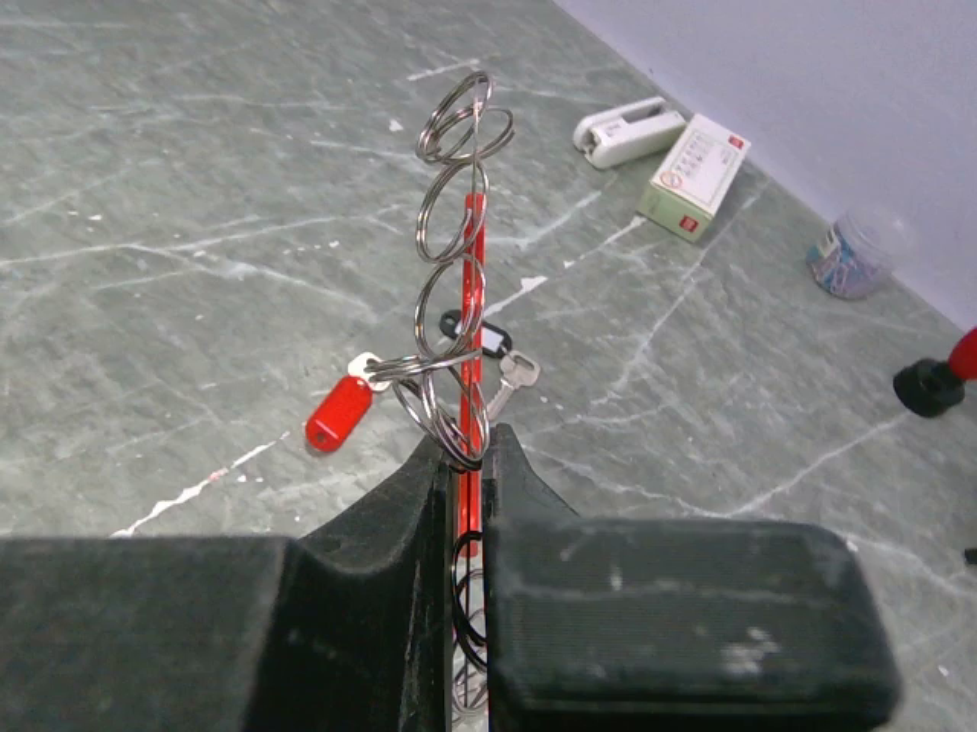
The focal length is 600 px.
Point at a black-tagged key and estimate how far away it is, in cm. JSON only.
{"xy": [496, 342], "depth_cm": 38.4}
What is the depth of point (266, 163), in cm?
42.5
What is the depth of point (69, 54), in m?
0.439
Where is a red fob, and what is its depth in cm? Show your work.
Position in the image: (347, 403)
Edges: (313, 447), (363, 380)
Size in the image = √((363 - 313)² + (447 - 380)²) = 84 px
Real size ≈ 4.6 cm
Distance from the camera = focal length · real size / size in the image = 600 · 4.6 / 84 = 32.9 cm
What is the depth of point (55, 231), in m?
0.359
